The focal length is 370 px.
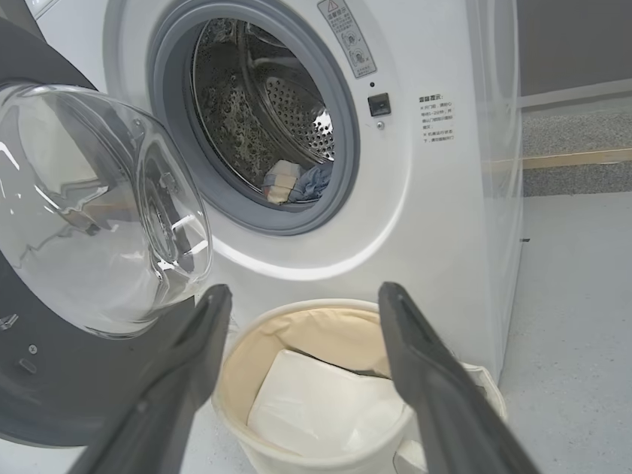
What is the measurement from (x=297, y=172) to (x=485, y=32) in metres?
0.339

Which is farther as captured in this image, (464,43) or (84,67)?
(84,67)

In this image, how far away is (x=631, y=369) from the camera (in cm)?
55.8

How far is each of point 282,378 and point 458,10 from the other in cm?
53.6

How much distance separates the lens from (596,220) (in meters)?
0.846

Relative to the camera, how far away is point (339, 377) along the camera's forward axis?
609 millimetres

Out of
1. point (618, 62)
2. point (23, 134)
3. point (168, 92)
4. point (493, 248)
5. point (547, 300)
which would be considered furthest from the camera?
point (618, 62)

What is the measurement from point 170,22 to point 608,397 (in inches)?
31.27

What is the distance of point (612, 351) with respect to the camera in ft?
1.934

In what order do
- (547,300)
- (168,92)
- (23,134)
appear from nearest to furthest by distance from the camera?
(23,134) < (168,92) < (547,300)

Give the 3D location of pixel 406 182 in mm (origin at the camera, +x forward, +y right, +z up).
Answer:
(426, 102, 62)

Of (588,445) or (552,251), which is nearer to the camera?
(588,445)

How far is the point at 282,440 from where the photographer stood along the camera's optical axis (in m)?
0.525

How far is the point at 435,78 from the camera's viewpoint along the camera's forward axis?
347mm

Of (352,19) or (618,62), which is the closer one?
(352,19)

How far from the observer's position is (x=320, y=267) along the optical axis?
23.72 inches

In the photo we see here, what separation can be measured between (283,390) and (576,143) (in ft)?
2.989

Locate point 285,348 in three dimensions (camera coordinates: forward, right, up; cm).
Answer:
(63.7, -5.4, -19.3)

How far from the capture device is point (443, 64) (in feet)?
1.108

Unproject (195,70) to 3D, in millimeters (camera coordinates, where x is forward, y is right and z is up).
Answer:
(578, -191, 264)

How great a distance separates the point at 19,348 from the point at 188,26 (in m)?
0.399

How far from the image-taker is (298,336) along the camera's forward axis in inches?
24.41

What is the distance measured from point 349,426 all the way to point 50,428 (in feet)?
1.281
